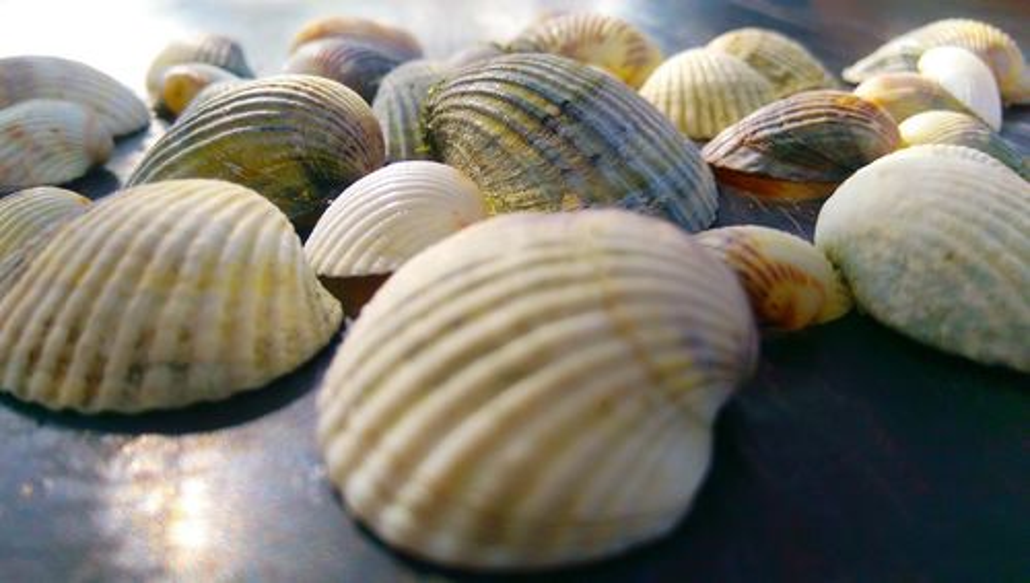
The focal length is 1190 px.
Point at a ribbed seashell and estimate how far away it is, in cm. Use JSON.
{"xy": [536, 388], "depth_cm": 7.5}
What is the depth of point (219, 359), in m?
0.092
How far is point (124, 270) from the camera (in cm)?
9.3
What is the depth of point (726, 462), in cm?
8.7
